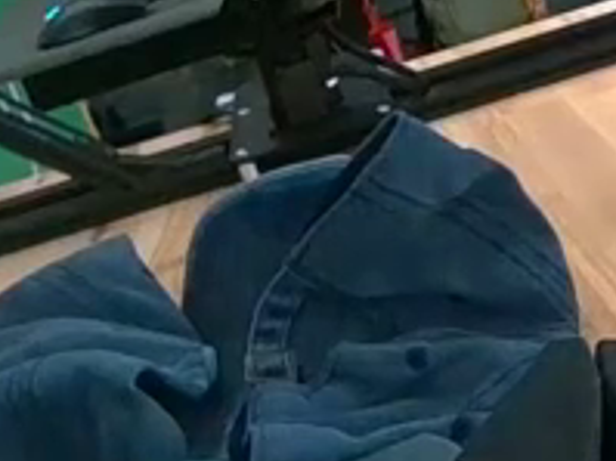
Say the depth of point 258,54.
68.9 cm
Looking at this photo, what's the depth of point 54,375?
37.9 cm
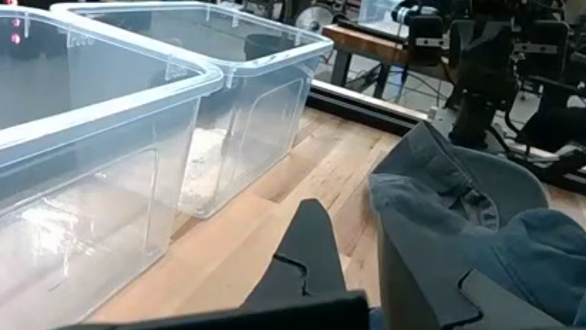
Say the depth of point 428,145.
55.9 cm
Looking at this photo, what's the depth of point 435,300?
6.7 cm
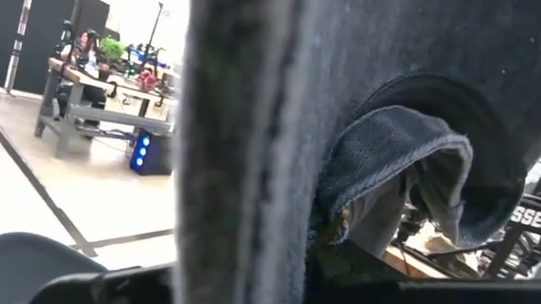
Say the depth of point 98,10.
318.3 cm
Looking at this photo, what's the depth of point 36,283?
29.1 cm
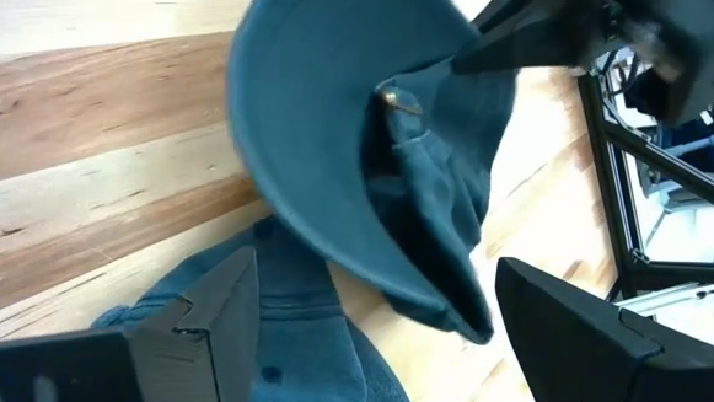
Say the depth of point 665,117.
19.4 cm
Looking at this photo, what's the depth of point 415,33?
22.7 cm
